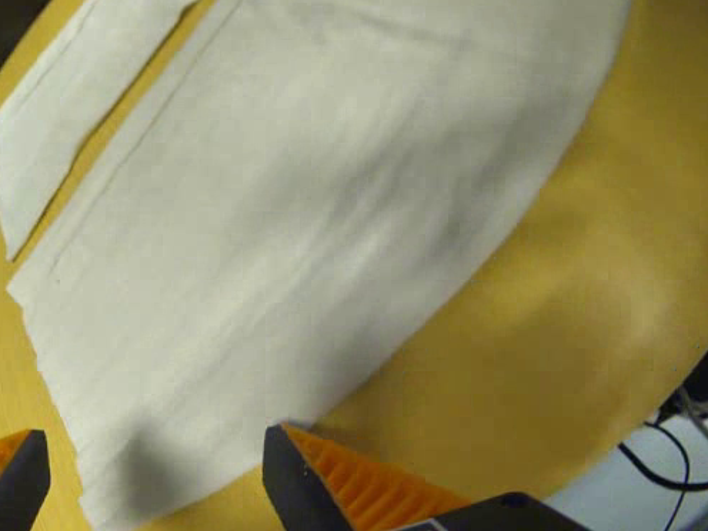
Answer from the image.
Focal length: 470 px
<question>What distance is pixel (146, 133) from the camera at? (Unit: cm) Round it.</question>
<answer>Maybe 23 centimeters.</answer>
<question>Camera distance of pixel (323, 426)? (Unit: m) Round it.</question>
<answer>Around 0.16 meters.</answer>
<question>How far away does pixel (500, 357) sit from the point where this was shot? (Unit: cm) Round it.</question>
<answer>It's about 14 centimeters away.</answer>
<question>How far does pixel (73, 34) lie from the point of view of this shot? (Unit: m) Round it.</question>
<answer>Maybe 0.32 meters.</answer>
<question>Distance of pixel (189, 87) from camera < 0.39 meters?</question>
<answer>yes</answer>
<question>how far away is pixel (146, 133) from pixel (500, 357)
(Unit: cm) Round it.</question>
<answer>I'd say 22 centimeters.</answer>
